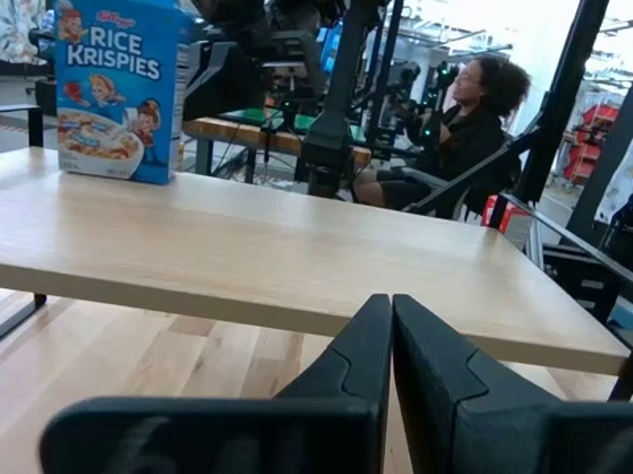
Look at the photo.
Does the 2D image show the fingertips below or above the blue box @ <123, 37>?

In the 2D image, the fingertips are below the blue box @ <123, 37>.

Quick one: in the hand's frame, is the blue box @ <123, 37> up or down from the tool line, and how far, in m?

Move 0.09 metres up.

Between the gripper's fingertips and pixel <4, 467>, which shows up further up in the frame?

The gripper's fingertips are further up in the frame.

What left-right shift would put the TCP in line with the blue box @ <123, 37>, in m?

Roughly 0.16 metres left.

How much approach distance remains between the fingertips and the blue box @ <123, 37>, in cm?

Roughly 20 centimetres ahead of the tips.

